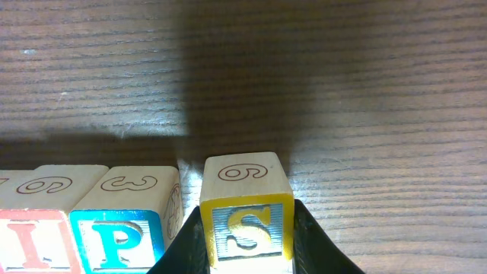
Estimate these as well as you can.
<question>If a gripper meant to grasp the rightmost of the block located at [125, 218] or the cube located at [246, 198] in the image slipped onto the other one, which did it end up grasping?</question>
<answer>the block</answer>
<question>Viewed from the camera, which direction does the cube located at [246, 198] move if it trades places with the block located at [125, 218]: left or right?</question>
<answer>left</answer>
